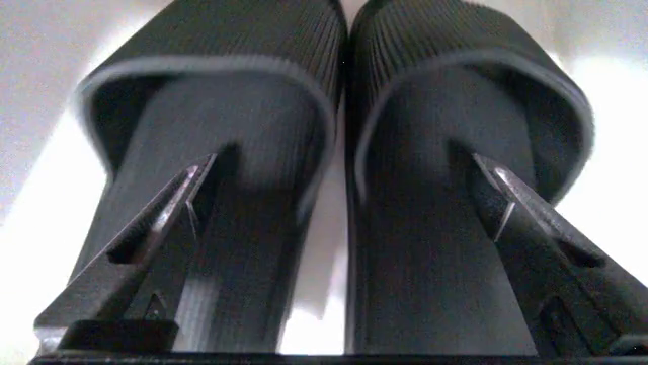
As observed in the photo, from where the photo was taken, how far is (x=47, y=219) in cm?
17.4

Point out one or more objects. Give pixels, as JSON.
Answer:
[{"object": "black slippers", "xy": [253, 61]}]

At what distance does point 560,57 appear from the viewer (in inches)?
7.82
